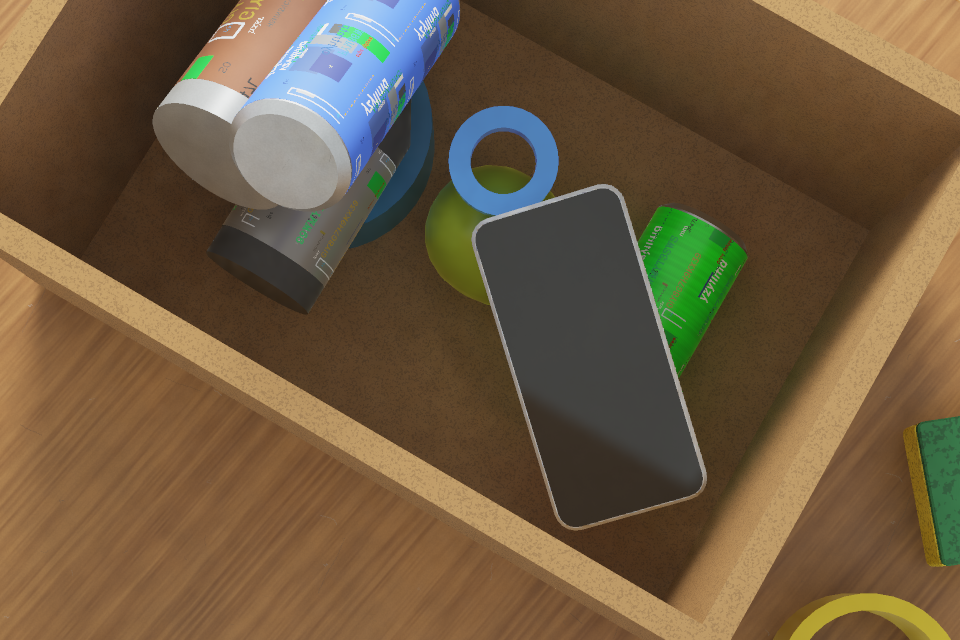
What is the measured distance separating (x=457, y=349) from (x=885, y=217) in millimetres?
231

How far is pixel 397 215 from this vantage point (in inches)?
37.08

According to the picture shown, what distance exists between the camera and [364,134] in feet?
2.350

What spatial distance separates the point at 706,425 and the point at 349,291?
0.201 metres

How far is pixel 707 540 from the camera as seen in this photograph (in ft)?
2.875

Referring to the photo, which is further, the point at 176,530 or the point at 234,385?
the point at 176,530

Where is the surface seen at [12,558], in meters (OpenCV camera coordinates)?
(-0.243, 0.124, 0.938)

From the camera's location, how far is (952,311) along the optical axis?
95.6cm

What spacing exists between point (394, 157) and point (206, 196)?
135 mm

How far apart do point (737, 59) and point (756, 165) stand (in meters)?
0.142

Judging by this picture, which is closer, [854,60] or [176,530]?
[854,60]

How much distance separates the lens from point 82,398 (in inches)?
37.43

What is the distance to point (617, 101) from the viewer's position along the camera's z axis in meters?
0.971

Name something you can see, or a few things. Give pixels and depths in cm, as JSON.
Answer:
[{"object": "phone", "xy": [589, 357], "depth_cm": 86.1}]

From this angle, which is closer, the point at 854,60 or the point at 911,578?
the point at 854,60

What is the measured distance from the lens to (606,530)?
0.936 metres

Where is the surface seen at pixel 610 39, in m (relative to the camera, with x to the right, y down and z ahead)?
(0.065, -0.140, 0.901)

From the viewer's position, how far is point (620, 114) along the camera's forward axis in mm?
969
